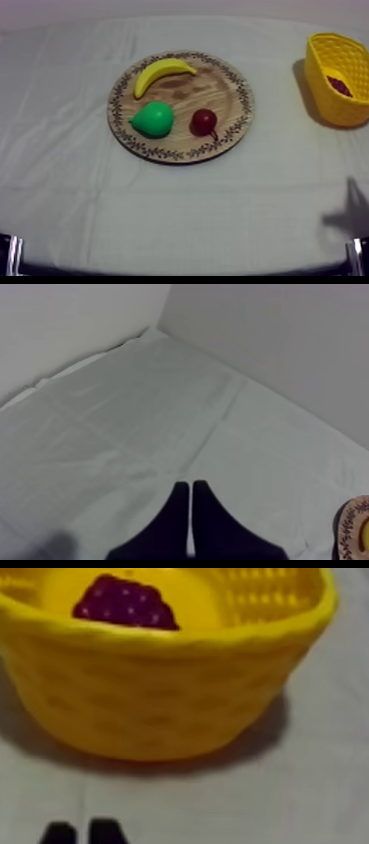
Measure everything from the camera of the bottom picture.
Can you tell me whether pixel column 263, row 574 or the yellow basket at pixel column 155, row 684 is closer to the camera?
the yellow basket at pixel column 155, row 684
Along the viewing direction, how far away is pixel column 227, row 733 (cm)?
30 cm
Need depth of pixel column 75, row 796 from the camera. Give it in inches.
12 in
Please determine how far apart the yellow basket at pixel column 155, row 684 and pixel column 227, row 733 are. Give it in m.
0.07 m
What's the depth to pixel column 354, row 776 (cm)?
33 cm
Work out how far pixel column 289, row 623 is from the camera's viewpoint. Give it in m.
0.24 m
